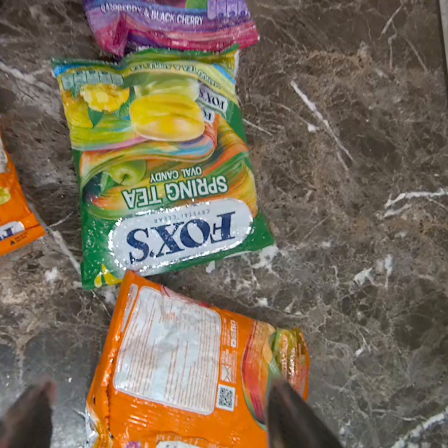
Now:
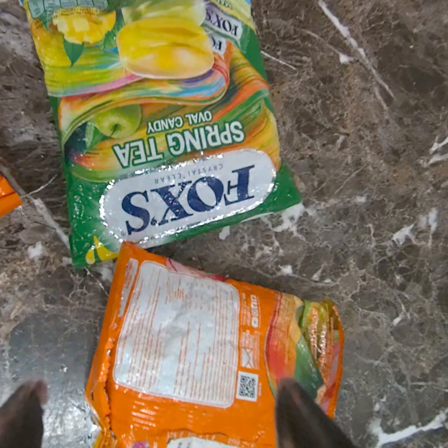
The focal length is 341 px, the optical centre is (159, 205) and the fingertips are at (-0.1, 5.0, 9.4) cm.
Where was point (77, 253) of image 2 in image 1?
[87, 277]
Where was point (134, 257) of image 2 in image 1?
[134, 283]
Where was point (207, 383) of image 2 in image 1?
[192, 392]
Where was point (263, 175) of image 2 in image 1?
[242, 220]
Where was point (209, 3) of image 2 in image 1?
[202, 84]
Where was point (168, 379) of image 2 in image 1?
[159, 387]
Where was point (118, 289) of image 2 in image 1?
[121, 308]
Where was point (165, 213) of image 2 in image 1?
[161, 247]
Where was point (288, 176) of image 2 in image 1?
[263, 221]
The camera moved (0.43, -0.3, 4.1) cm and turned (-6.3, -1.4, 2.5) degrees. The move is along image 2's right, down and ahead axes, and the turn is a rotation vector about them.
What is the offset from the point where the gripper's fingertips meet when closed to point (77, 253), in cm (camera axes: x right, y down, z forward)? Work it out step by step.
Same point in image 1: (87, 277)
Lens distortion: small
Corrected for the turn = (87, 277) rotated by (6.3, 1.4, -2.5) degrees = (99, 241)
Parallax in x = 99 − 77 = 22 px
Pixels from centre = 99 − 159 = -60 px
Depth = (focal length × move right − pixels from centre × move ahead) / parallax = (341 × 0.43 − (-60) × 4.1) / 22 = (146.63 − (-246)) / 22 = 392.63 / 22 = 17.8 cm
Right of the camera ≈ -4.3 cm
Down from the camera ≈ 2.3 cm
Offset = (right, down, depth) − fingertips = (-4.3, 2.3, 17.8) − (-0.1, 5.0, 9.4) = (-4.2, -2.7, 8.4) cm
If I closed now, would that point be between the fingertips? no
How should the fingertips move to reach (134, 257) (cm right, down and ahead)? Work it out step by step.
Same point in image 1: (134, 283)
Lens distortion: small, but non-square pixels can throw off triangulation
Depth by eye ≈ 17.5 cm
Right of the camera ≈ -1.3 cm
Down from the camera ≈ 2.5 cm
Offset = (right, down, depth) − fingertips = (-1.3, 2.5, 17.5) − (-0.1, 5.0, 9.4) = (-1.2, -2.5, 8.1) cm
If I closed now, would that point be between the fingertips? no
